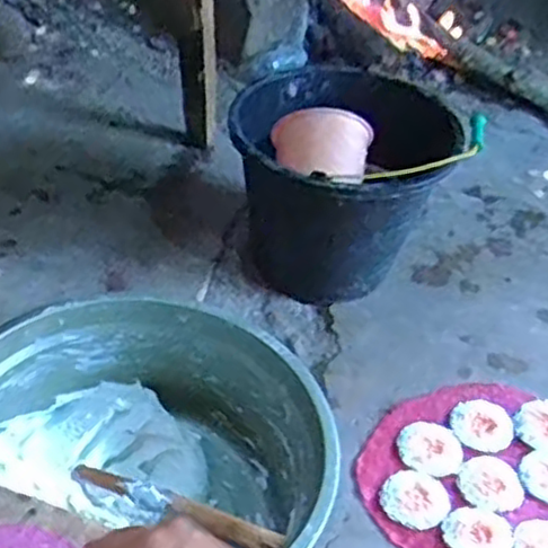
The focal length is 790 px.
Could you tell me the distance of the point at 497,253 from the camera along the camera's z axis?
1348mm

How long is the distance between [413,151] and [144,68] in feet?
2.184

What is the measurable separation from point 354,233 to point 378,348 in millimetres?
171

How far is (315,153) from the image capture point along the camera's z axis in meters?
1.127

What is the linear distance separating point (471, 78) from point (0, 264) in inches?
40.89

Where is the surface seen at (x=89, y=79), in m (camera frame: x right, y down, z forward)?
(-0.374, -0.388, 1.634)

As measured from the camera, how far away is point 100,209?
4.278 ft

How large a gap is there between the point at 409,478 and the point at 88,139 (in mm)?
882

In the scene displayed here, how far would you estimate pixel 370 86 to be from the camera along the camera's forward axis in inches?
49.50

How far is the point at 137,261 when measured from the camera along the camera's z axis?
1232mm

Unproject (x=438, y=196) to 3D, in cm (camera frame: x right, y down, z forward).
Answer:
(29.1, -13.3, 146.1)

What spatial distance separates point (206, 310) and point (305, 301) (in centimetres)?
32.9

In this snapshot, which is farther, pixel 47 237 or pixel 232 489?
pixel 47 237

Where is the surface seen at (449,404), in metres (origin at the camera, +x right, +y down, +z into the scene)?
(0.237, 0.178, 1.071)

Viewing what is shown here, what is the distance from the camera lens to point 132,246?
4.069ft

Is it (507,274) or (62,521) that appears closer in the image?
(62,521)

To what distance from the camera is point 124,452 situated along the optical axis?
918 millimetres

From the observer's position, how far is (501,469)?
101.4 cm

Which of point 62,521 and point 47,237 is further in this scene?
point 47,237

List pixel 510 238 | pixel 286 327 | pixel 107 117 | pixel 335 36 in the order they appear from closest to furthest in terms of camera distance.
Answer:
pixel 286 327
pixel 510 238
pixel 107 117
pixel 335 36

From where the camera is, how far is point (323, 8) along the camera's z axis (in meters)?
1.766

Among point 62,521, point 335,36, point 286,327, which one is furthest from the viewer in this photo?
point 335,36

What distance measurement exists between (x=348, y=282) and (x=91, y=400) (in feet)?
1.459
